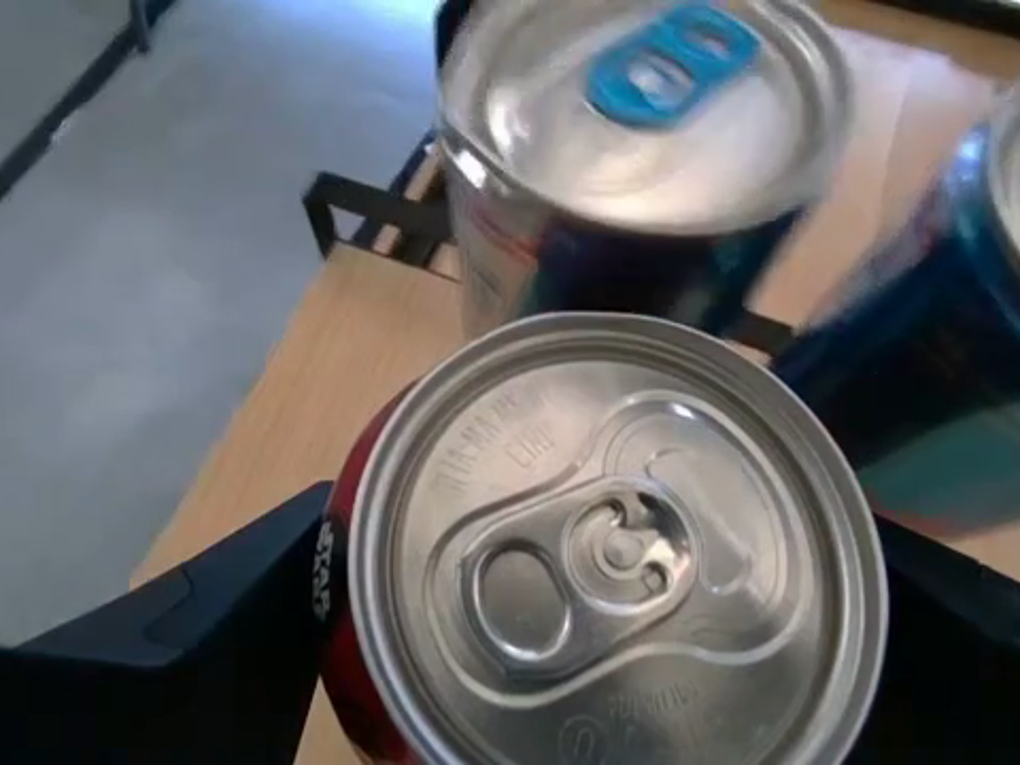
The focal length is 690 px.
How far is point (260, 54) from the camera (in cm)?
170.7
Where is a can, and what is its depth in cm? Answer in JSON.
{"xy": [647, 115], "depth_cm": 8.5}
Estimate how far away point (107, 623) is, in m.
0.062
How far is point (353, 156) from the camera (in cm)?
155.4
